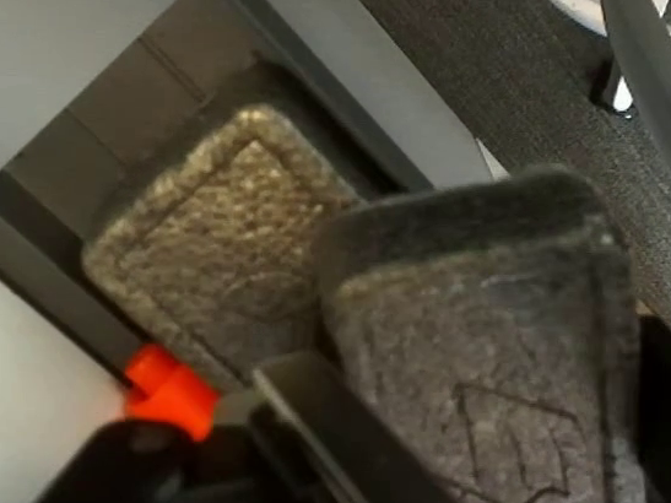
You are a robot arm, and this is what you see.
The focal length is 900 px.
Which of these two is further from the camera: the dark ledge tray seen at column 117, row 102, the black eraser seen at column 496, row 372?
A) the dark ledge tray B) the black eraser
A
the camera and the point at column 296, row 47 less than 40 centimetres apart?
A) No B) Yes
B
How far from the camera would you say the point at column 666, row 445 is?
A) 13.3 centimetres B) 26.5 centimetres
A
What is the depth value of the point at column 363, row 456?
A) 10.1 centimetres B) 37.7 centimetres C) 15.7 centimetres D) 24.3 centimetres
A
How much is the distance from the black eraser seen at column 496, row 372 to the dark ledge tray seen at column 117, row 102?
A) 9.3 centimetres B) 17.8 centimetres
A
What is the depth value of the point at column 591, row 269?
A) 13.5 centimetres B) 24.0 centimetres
A
